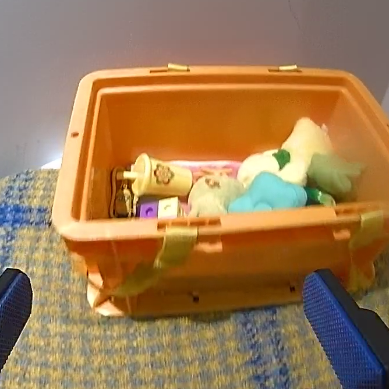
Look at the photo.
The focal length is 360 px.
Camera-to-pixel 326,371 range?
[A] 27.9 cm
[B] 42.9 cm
A
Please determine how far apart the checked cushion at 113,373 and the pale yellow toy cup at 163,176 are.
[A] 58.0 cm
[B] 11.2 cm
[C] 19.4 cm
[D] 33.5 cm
C
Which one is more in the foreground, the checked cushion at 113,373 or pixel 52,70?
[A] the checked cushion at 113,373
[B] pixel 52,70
A
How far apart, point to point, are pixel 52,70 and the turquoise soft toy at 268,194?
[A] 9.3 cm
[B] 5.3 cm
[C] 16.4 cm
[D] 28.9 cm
D
